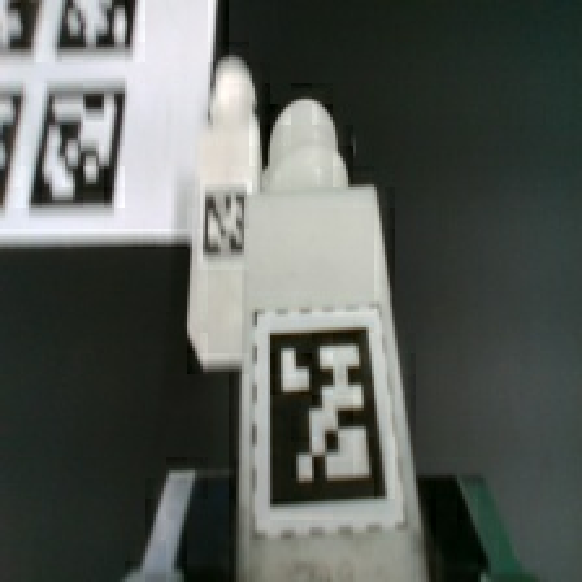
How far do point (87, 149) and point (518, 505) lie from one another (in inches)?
9.85

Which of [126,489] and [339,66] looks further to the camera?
[339,66]

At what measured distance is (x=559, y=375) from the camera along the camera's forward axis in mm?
203

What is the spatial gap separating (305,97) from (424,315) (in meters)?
0.100

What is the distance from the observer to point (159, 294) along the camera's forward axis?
8.52 inches

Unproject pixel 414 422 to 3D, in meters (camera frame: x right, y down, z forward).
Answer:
(0.058, 0.037, 0.199)

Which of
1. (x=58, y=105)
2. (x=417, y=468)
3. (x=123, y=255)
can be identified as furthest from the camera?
(x=58, y=105)

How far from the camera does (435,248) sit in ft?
0.722

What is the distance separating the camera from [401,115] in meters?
0.240

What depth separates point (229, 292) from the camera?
184mm

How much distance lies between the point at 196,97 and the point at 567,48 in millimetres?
226

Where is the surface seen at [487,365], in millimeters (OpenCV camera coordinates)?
(96, 22, 205)

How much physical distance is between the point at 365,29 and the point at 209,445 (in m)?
0.168

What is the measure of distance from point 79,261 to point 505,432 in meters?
0.223

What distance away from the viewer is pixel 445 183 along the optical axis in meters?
0.229

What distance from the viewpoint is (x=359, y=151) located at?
23.5 cm

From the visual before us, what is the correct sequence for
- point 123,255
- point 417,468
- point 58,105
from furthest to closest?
point 58,105, point 123,255, point 417,468

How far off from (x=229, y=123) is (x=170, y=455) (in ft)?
0.320

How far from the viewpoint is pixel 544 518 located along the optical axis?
0.617 ft

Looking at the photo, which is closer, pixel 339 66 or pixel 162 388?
pixel 162 388

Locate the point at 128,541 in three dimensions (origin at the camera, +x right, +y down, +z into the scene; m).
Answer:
(-0.076, 0.066, 0.189)

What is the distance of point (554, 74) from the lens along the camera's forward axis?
0.245 metres

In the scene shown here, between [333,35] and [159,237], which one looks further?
[333,35]
